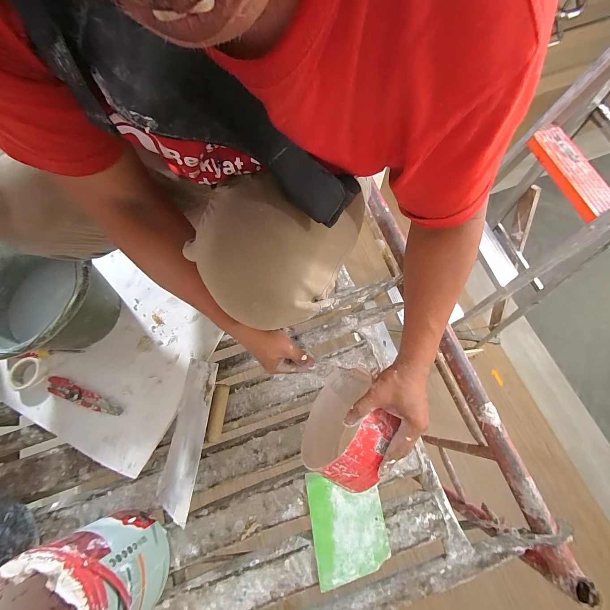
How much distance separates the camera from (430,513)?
1.643 ft

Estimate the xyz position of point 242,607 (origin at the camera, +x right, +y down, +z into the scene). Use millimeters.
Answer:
(-103, 496, 473)

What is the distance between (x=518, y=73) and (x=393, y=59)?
8.2 cm

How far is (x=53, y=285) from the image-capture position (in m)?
0.587

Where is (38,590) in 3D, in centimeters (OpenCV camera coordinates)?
(-39.5, 42.4, 42.9)

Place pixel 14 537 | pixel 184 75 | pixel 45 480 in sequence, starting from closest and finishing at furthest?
1. pixel 184 75
2. pixel 14 537
3. pixel 45 480

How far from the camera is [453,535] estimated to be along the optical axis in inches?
19.29

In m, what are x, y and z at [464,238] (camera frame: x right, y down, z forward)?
(0.200, -0.084, 0.362)

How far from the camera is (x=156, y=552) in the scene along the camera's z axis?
0.471 metres

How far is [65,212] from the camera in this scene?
38.8 cm

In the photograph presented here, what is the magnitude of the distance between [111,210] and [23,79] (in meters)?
0.141

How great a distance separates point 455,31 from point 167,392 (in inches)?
25.18

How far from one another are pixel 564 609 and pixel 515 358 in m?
1.364

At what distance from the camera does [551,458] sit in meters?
1.798

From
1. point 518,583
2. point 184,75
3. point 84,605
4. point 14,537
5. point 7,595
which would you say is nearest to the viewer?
point 184,75

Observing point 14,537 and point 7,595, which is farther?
point 14,537

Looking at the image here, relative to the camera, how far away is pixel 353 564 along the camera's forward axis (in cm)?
47.9

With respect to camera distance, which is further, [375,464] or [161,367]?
[161,367]

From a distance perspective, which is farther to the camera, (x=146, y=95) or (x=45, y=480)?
(x=45, y=480)

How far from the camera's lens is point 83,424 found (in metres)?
0.552

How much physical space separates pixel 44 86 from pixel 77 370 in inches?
21.78

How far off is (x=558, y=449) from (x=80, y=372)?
2.488 m

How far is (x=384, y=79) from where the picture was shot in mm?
191
